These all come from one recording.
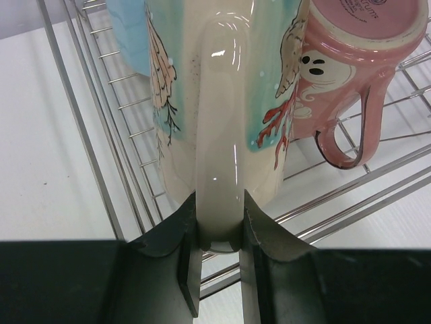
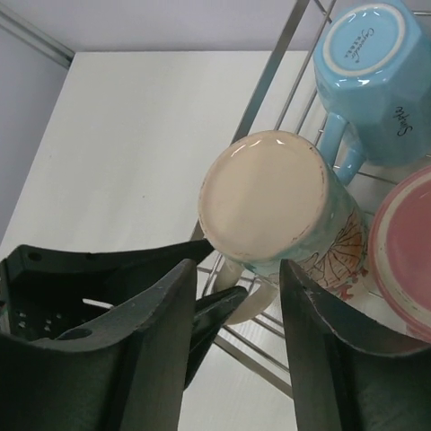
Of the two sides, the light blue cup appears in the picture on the right.
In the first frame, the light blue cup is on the left.
